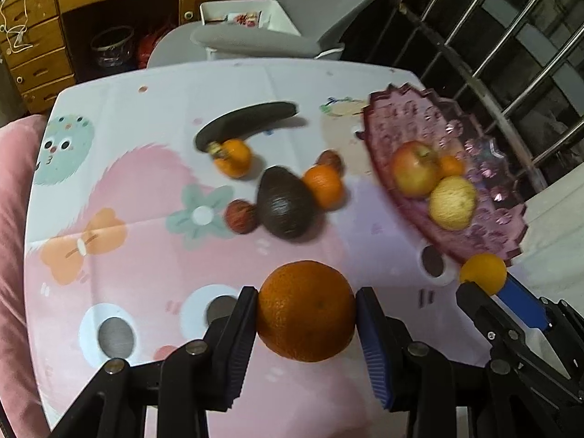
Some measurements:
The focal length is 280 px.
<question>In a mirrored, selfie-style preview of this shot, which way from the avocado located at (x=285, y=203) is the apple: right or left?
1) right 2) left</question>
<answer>2</answer>
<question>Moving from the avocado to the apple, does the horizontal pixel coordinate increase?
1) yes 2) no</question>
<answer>1</answer>
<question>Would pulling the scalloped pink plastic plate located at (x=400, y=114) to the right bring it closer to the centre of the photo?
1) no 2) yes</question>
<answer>1</answer>
